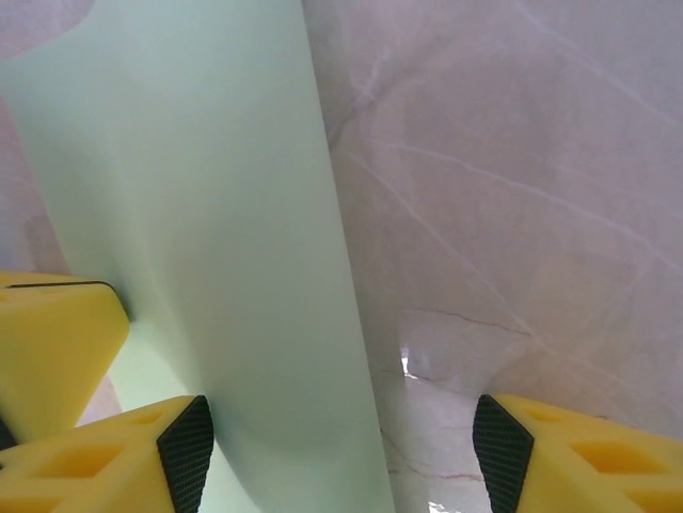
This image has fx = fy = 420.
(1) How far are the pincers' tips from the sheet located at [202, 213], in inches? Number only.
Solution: 2.2
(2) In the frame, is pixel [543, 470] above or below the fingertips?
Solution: below
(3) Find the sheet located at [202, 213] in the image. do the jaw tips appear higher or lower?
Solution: lower
